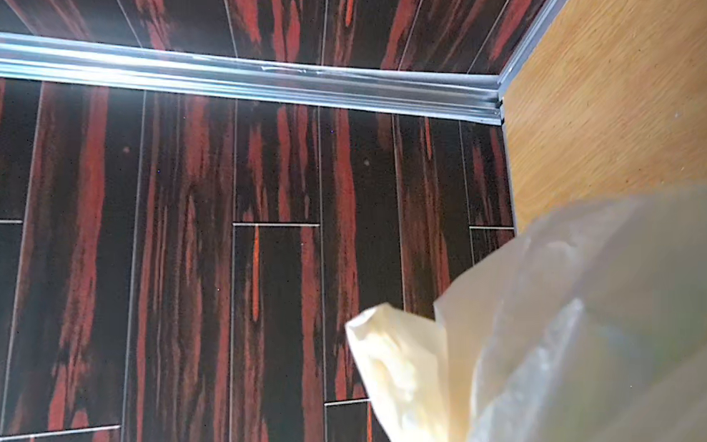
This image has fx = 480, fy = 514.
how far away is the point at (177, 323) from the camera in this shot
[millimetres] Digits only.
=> 648
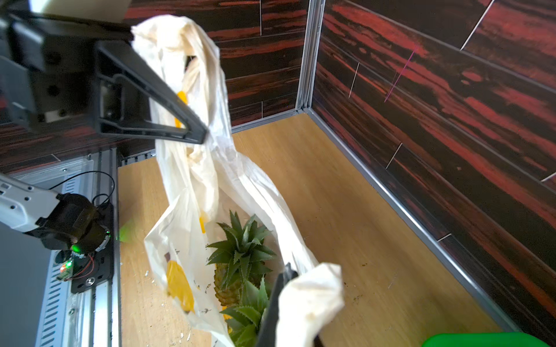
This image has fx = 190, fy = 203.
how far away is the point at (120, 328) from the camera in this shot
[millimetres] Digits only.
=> 384
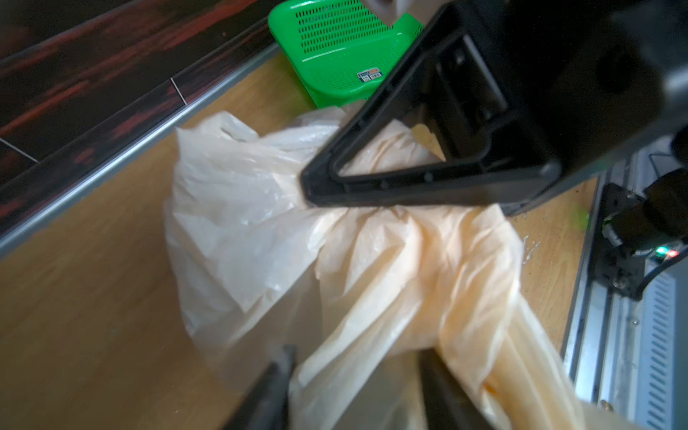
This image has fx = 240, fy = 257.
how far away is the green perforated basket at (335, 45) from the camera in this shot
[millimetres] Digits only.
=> 537
